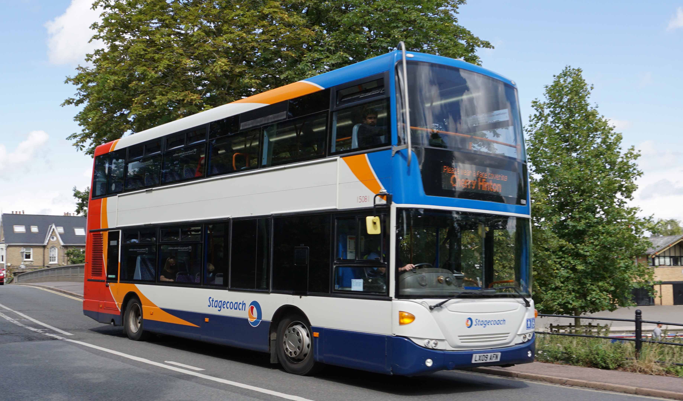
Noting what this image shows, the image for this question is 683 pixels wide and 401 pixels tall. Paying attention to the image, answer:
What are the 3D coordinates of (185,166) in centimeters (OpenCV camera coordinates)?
(-316, -70, 1327)

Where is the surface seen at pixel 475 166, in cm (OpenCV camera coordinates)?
(183, -46, 895)

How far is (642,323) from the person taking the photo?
12.5 metres

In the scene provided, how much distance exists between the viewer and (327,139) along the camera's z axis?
972 cm

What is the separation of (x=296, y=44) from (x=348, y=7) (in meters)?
2.86

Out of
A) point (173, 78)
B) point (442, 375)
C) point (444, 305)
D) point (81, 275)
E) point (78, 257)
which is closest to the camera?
point (444, 305)

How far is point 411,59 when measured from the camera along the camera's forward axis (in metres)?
8.77

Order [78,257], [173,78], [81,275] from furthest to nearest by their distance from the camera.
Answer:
[78,257], [81,275], [173,78]

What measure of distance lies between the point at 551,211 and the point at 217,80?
42.7ft

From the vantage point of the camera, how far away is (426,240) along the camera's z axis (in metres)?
8.39

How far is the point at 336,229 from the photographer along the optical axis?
9.41 meters

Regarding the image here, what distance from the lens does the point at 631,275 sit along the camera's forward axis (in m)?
24.8

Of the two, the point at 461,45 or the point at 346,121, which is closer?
the point at 346,121

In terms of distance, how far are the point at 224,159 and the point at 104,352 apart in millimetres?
4262

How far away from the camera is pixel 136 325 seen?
1479 cm

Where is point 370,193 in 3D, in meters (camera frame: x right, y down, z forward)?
(0.39, -0.09, 8.80)

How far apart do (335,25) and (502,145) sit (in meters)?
16.9

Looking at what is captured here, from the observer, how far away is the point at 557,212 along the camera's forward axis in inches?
987

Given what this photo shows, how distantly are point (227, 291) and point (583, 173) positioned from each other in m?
17.1

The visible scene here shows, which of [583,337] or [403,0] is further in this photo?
[403,0]

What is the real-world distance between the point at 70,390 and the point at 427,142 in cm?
564

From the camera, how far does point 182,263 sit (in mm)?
13133

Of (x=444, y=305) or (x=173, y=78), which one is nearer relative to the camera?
(x=444, y=305)
